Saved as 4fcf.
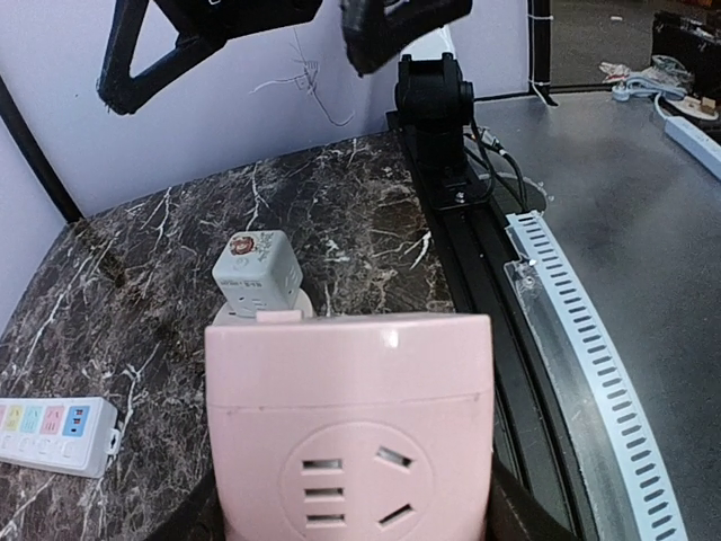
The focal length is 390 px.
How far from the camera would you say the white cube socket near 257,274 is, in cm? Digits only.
29.8

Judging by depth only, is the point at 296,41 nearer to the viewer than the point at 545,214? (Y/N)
N

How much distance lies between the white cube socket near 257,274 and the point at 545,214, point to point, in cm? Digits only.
31.6

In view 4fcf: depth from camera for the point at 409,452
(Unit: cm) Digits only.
6.9

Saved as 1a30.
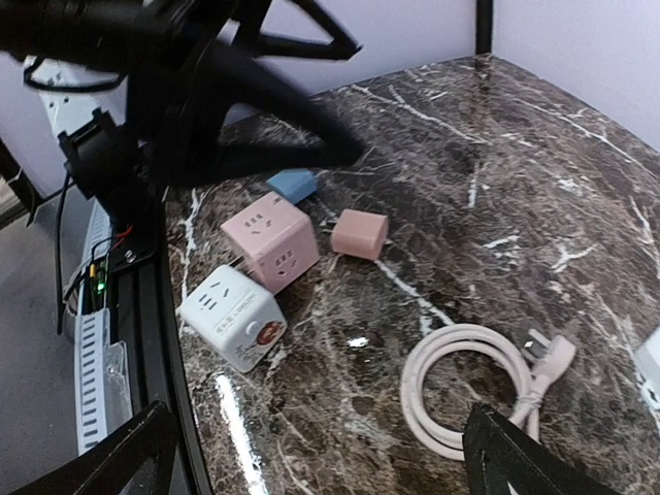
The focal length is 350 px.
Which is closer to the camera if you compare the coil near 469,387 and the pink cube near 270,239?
coil

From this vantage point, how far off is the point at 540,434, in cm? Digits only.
19.7

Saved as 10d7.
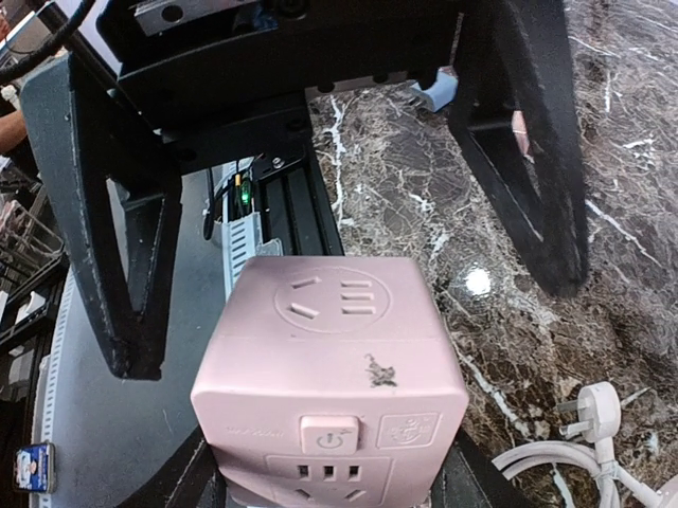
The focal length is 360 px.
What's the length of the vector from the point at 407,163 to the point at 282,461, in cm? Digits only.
32.7

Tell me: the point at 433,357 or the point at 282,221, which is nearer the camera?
point at 433,357

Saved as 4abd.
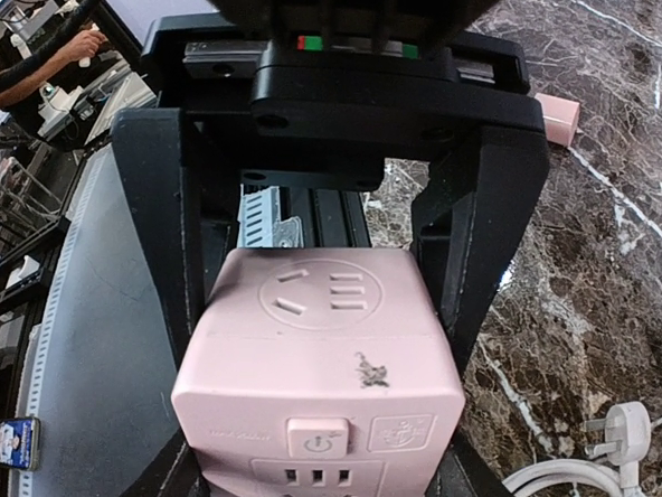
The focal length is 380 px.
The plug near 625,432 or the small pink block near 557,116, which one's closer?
plug

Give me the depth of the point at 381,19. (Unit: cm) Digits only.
6.5

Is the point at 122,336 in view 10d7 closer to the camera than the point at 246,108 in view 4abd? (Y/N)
Y

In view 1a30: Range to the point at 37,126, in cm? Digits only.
45.9

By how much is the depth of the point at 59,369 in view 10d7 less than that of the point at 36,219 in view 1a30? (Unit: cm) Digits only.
8.2

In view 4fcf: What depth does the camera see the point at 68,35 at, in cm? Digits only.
47.4

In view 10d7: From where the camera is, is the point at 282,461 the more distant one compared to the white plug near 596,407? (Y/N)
N

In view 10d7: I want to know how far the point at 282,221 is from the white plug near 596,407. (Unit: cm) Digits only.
32.7

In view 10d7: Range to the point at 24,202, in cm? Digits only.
249.4

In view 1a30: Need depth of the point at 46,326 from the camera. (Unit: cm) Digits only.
33.4

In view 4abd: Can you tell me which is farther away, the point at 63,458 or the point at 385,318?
point at 63,458

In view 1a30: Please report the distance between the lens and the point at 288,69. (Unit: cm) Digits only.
56.5

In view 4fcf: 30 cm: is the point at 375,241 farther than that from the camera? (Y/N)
Y

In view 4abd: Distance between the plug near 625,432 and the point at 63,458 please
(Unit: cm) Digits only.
51.4

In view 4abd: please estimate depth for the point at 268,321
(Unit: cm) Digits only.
8.4

